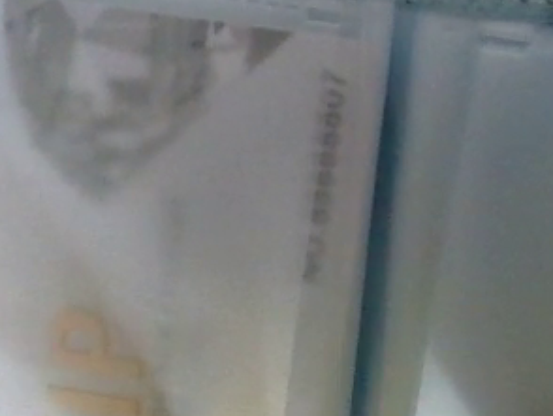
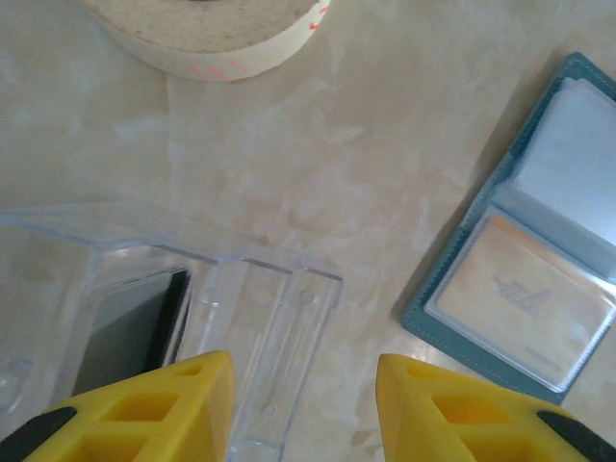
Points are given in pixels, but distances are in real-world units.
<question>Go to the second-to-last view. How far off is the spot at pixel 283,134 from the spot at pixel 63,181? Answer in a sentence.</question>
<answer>The distance of the spot at pixel 63,181 from the spot at pixel 283,134 is about 2.7 cm.</answer>
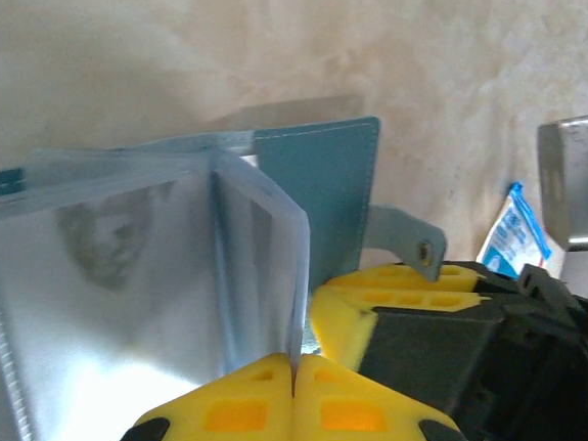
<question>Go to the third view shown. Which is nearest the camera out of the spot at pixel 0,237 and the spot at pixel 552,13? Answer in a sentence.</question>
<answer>Weighing the spot at pixel 0,237 against the spot at pixel 552,13 for camera distance, the nearer is the spot at pixel 0,237.</answer>
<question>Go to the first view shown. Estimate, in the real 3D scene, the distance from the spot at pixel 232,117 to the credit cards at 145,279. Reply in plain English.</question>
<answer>Straight-line distance, the spot at pixel 232,117 to the credit cards at 145,279: 2.2 cm.</answer>
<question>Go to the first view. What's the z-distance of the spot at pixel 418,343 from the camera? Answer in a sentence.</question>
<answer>From the look of it, the spot at pixel 418,343 is 8.0 cm from the camera.</answer>
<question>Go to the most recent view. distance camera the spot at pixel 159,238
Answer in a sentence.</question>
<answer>Relative to the camera, the spot at pixel 159,238 sits at a depth of 11.2 cm.</answer>
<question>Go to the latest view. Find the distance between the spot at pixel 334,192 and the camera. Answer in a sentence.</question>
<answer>Measured from the camera, the spot at pixel 334,192 is 15.5 cm away.</answer>
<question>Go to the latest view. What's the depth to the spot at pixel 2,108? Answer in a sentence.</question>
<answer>From the look of it, the spot at pixel 2,108 is 8.6 cm from the camera.</answer>
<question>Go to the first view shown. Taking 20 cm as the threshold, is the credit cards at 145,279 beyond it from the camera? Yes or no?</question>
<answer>No</answer>
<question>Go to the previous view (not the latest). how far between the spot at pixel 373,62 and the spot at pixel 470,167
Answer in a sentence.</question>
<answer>distance from the spot at pixel 373,62 to the spot at pixel 470,167 is roughly 7.1 cm</answer>
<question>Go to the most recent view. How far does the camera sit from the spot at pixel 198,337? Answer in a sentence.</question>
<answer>The spot at pixel 198,337 lies at roughly 13.3 cm from the camera.</answer>
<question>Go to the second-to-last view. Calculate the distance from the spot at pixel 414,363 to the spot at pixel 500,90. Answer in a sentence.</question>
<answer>A straight line from the spot at pixel 414,363 to the spot at pixel 500,90 would be 16.2 cm long.</answer>
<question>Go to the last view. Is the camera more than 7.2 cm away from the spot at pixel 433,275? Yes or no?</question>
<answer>Yes</answer>
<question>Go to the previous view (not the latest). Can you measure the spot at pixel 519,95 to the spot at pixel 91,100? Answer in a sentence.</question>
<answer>Measured point to point, the spot at pixel 519,95 and the spot at pixel 91,100 are 20.4 cm apart.</answer>
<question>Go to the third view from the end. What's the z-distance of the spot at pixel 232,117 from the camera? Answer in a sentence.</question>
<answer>In camera coordinates, the spot at pixel 232,117 has a depth of 8.0 cm.</answer>
